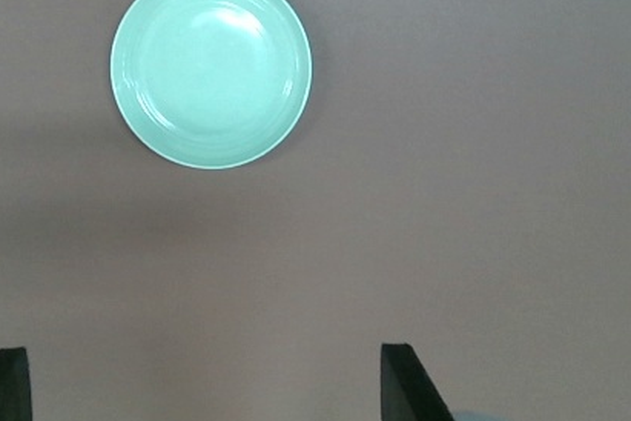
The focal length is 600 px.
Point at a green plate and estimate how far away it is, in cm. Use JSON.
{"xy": [211, 66], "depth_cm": 60.6}
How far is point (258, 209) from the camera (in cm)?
63.4
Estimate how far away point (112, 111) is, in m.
0.618
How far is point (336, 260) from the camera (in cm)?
64.2
